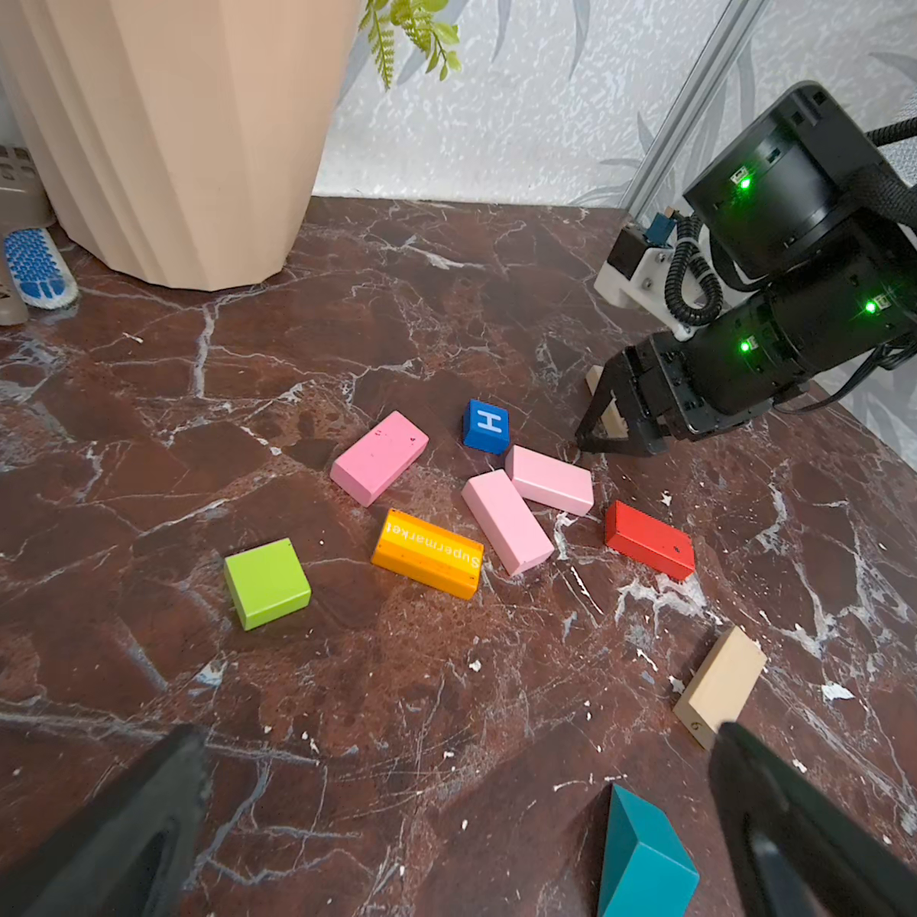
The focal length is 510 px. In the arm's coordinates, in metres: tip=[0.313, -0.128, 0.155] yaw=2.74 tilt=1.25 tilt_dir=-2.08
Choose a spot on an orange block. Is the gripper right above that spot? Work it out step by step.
Orange block: pixel (418, 549)
Going straight down, the gripper lands at: (330, 873)
Error right in the picture ~ 0.023 m
Error up in the picture ~ 0.130 m
Picture right, in the arm's axes = (cos(yaw), sin(yaw)) = (cos(2.74), sin(2.74)) = (-0.920, 0.391)
Picture up, in the arm's axes = (-sin(yaw), cos(yaw)) = (-0.391, -0.920)
Move = error right * picture right + error up * picture up = 0.023 * (-0.920, 0.391) + 0.130 * (-0.391, -0.920) = (-0.072, -0.111) m
Goal = tip + move = (0.313, -0.128) + (-0.072, -0.111) = (0.241, -0.239) m
Distance to move = sqrt((-0.072)**2 + (-0.111)**2) = 0.132 m
Lined up (within 0.02 m)? 0.132 >= 0.02, so no
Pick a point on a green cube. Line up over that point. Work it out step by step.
Green cube: pixel (265, 578)
Going straight down, the gripper lands at: (330, 873)
Error right in the picture ~ -0.049 m
Error up in the picture ~ 0.100 m
Picture right, in the arm's axes = (cos(yaw), sin(yaw)) = (cos(2.74), sin(2.74)) = (-0.920, 0.391)
Picture up, in the arm's axes = (-sin(yaw), cos(yaw)) = (-0.391, -0.920)
Move = error right * picture right + error up * picture up = -0.049 * (-0.920, 0.391) + 0.100 * (-0.391, -0.920) = (0.006, -0.111) m
Goal = tip + move = (0.313, -0.128) + (0.006, -0.111) = (0.319, -0.239) m
Distance to move = sqrt(0.006**2 + (-0.111)**2) = 0.111 m
Already lined up (within 0.02 m)? 0.111 >= 0.02, so no
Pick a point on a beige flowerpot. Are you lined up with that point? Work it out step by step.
Beige flowerpot: pixel (173, 100)
Going straight down, the gripper lands at: (330, 873)
Error right in the picture ~ -0.143 m
Error up in the picture ~ 0.270 m
Picture right, in the arm's axes = (cos(yaw), sin(yaw)) = (cos(2.74), sin(2.74)) = (-0.920, 0.391)
Picture up, in the arm's axes = (-sin(yaw), cos(yaw)) = (-0.391, -0.920)
Move = error right * picture right + error up * picture up = -0.143 * (-0.920, 0.391) + 0.270 * (-0.391, -0.920) = (0.026, -0.304) m
Goal = tip + move = (0.313, -0.128) + (0.026, -0.304) = (0.339, -0.432) m
Distance to move = sqrt(0.026**2 + (-0.304)**2) = 0.305 m
Lined up (within 0.02 m)? 0.305 >= 0.02, so no
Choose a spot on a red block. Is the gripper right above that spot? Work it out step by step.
Red block: pixel (637, 533)
Going straight down, the gripper lands at: (330, 873)
Error right in the picture ~ 0.175 m
Error up in the picture ~ 0.176 m
Picture right, in the arm's axes = (cos(yaw), sin(yaw)) = (cos(2.74), sin(2.74)) = (-0.920, 0.391)
Picture up, in the arm's axes = (-sin(yaw), cos(yaw)) = (-0.391, -0.920)
Move = error right * picture right + error up * picture up = 0.175 * (-0.920, 0.391) + 0.176 * (-0.391, -0.920) = (-0.230, -0.093) m
Goal = tip + move = (0.313, -0.128) + (-0.230, -0.093) = (0.083, -0.221) m
Distance to move = sqrt((-0.230)**2 + (-0.093)**2) = 0.248 m
Lined up (within 0.02 m)? 0.248 >= 0.02, so no
